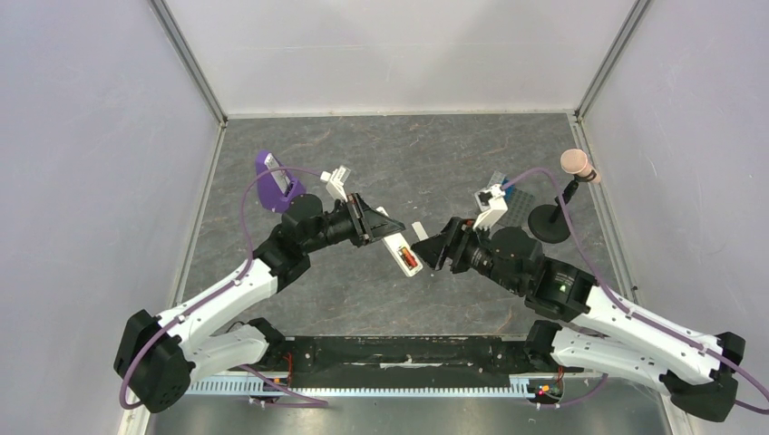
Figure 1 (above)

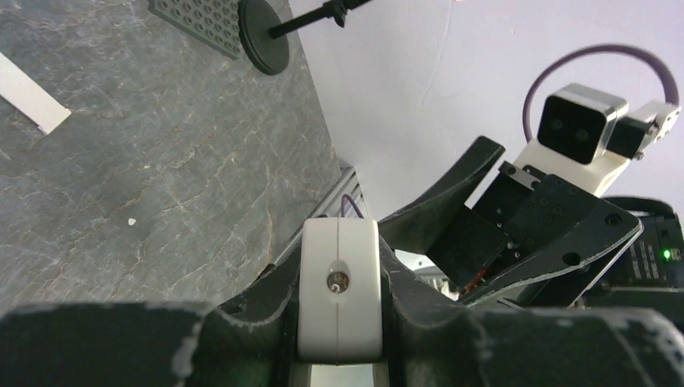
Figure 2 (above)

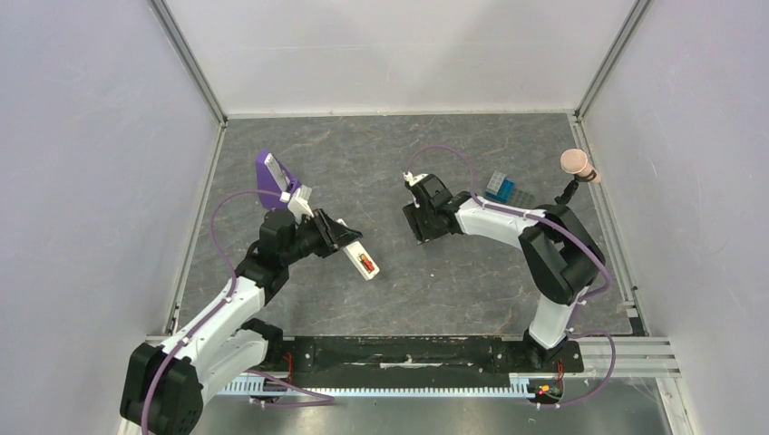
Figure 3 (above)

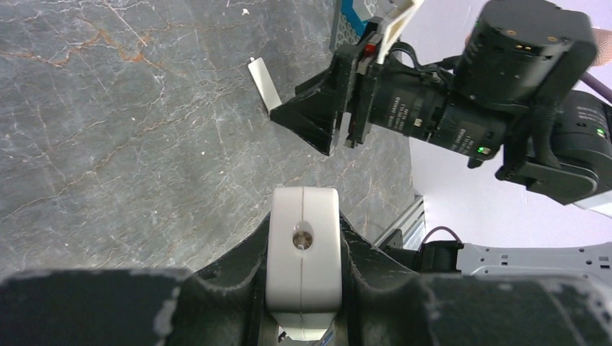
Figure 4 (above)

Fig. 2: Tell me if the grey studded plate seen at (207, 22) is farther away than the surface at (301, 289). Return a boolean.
True

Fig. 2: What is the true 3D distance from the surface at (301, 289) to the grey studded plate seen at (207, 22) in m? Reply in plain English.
Straight-line distance, the surface at (301, 289) to the grey studded plate seen at (207, 22): 0.435 metres.

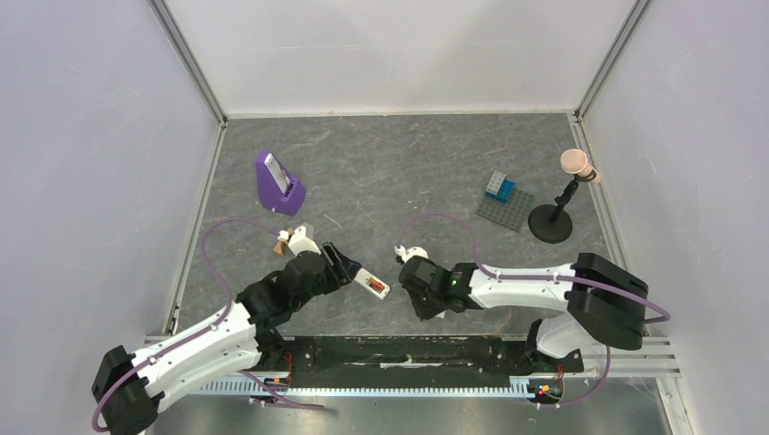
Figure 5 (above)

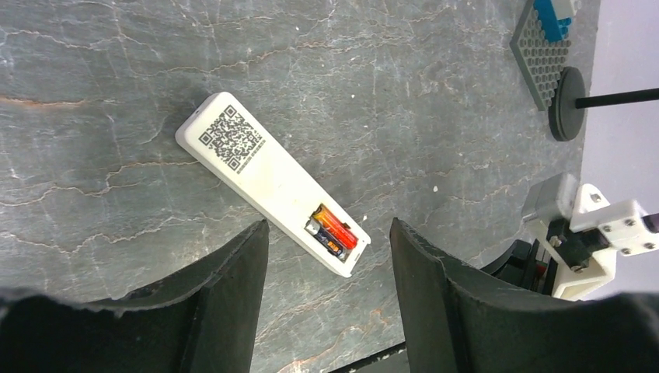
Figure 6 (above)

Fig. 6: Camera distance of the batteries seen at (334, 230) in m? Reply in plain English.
In camera coordinates, the batteries seen at (334, 230) have a depth of 0.230 metres.

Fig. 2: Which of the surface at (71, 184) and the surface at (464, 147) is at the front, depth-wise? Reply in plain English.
Checking the surface at (71, 184) against the surface at (464, 147), the one with less depth is the surface at (71, 184).

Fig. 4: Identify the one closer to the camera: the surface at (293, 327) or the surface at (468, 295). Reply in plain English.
In the depth comparison of the surface at (293, 327) and the surface at (468, 295), the closer one is the surface at (468, 295).

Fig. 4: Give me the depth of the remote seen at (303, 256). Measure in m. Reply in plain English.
The camera is separated from the remote seen at (303, 256) by 0.083 metres.

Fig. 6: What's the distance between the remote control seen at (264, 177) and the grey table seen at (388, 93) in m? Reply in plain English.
As the crow flies, the remote control seen at (264, 177) to the grey table seen at (388, 93) is 0.142 metres.

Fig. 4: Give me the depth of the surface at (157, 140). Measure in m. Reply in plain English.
In camera coordinates, the surface at (157, 140) has a depth of 0.237 metres.

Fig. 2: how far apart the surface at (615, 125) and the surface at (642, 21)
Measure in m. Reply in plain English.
The segment joining the surface at (615, 125) and the surface at (642, 21) has a length of 0.500 metres.

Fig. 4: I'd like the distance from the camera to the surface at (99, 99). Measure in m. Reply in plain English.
The surface at (99, 99) is at a depth of 0.204 metres.

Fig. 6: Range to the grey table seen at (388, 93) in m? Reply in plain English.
The depth of the grey table seen at (388, 93) is 0.279 metres.

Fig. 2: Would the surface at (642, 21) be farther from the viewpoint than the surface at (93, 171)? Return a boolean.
True

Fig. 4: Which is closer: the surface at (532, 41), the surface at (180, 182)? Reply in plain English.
Of the surface at (532, 41) and the surface at (180, 182), the shallower in depth is the surface at (532, 41).

